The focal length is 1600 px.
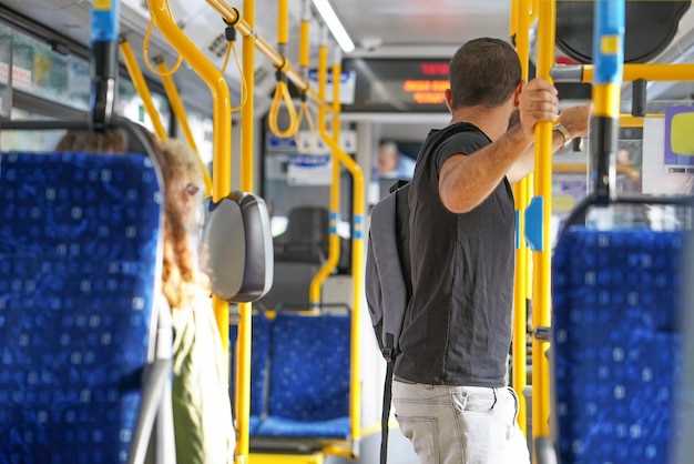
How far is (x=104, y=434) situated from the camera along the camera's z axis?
271cm

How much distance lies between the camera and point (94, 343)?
8.88ft

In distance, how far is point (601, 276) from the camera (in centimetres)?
246

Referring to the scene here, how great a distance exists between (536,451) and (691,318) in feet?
1.16

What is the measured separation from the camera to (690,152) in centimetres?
573

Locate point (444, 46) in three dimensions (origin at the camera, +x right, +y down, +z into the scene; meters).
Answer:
(0.80, -1.54, 13.28)

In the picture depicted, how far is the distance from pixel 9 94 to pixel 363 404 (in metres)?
5.67

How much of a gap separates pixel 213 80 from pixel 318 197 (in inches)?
356

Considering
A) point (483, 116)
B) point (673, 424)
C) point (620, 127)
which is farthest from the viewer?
point (620, 127)

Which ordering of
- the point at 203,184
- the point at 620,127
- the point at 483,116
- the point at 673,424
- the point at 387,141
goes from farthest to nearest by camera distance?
the point at 387,141
the point at 620,127
the point at 483,116
the point at 203,184
the point at 673,424

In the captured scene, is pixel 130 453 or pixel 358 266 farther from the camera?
pixel 358 266

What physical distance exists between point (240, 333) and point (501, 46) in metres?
2.28

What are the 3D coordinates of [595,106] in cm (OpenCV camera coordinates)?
(41, -21, 263)

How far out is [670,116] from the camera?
5.53m

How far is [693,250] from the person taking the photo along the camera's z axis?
2.41 m

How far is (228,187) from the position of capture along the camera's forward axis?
5414mm

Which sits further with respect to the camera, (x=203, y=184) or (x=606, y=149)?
(x=203, y=184)

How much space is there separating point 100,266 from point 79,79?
6728 millimetres

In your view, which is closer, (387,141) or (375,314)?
(375,314)

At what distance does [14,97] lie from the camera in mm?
8014

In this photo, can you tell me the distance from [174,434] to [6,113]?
15.4 ft

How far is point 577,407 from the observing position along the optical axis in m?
2.47

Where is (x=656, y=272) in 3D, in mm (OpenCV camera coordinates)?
(475, 62, 2459)
